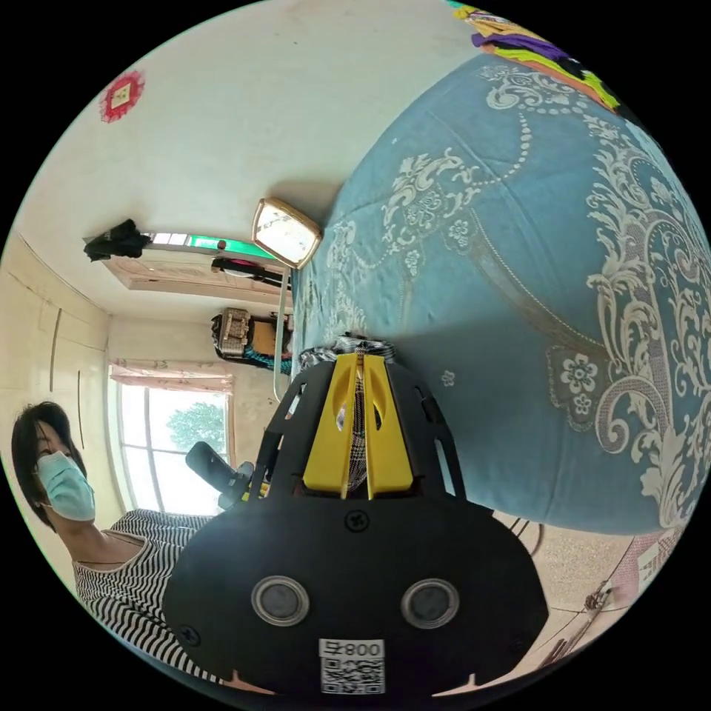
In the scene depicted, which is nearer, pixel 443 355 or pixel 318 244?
pixel 443 355

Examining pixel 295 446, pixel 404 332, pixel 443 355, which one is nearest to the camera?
pixel 295 446

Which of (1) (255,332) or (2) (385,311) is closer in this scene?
(2) (385,311)

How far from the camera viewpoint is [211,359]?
2771 millimetres

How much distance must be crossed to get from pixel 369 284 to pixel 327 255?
44.4 centimetres

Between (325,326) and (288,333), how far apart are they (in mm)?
1971

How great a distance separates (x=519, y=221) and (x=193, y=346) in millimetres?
3693

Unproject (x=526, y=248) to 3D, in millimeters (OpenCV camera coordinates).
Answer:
(218, -146, 191)

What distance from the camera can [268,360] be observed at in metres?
2.64

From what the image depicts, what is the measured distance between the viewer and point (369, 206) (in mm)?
551

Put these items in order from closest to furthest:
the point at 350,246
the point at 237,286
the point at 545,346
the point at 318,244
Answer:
the point at 545,346
the point at 350,246
the point at 318,244
the point at 237,286

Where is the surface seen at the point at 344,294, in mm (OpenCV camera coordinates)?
(-47, -225, 671)

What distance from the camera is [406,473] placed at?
6.2 centimetres

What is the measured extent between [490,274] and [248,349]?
2702mm

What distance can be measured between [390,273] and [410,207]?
16.7 cm

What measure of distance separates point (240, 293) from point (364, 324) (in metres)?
2.13

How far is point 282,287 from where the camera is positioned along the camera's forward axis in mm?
1255

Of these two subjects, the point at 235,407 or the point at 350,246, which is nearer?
the point at 350,246

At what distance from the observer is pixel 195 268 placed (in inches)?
52.08

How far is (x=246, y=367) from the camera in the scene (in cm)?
301.5

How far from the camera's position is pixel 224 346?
2.20 metres

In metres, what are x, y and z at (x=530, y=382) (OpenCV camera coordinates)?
(0.194, 0.023, 0.187)

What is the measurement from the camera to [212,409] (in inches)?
112.10
